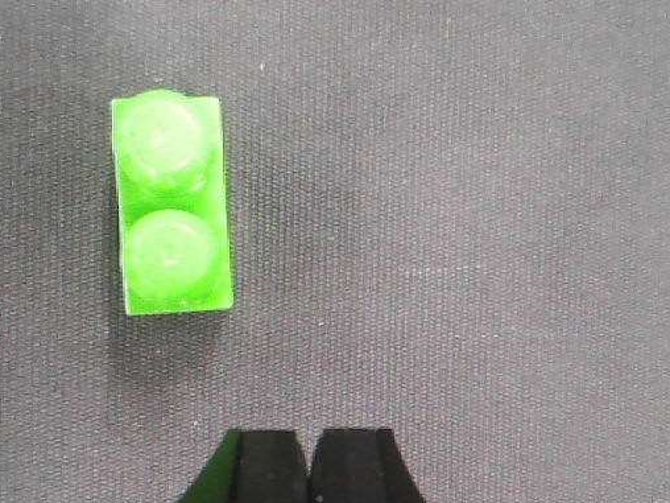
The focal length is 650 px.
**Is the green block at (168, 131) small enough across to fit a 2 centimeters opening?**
Nope

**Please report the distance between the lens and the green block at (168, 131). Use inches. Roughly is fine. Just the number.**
7

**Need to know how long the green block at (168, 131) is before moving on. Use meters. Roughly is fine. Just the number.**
0.06

